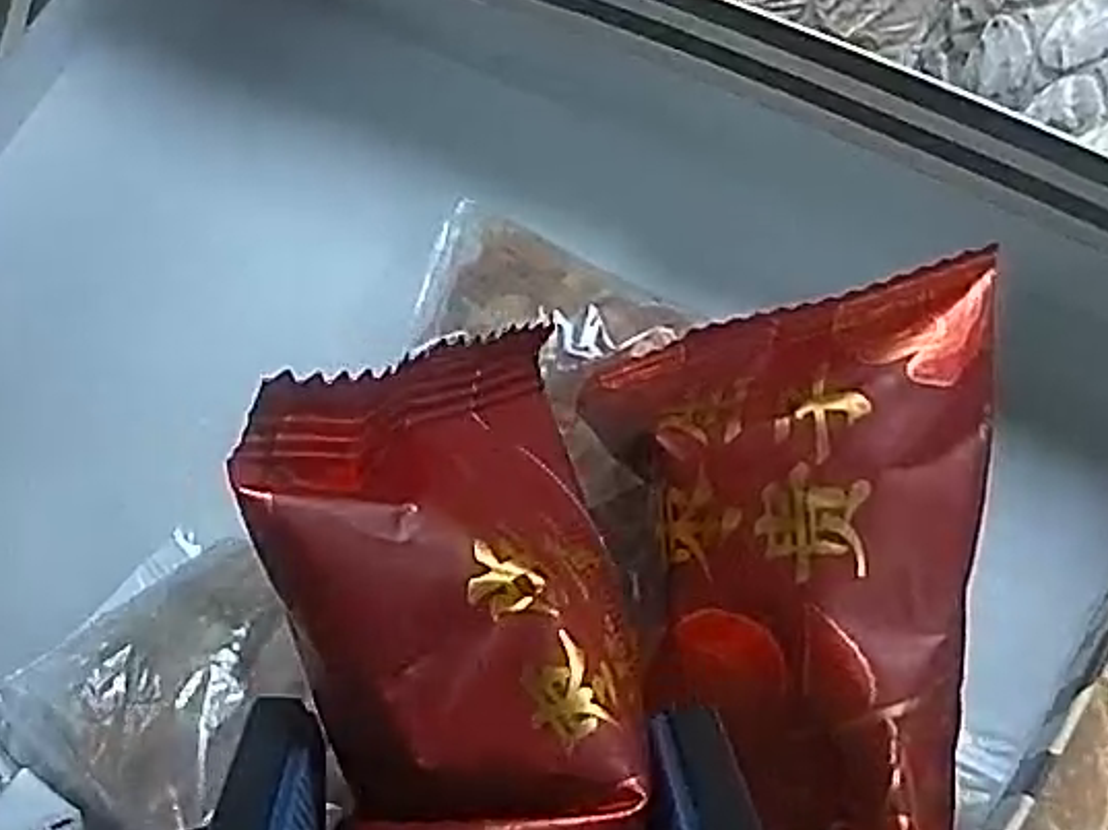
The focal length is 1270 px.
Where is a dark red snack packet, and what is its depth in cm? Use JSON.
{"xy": [428, 539], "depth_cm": 11.1}
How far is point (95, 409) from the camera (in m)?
0.219
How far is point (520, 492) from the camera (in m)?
0.116
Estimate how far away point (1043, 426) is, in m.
0.170
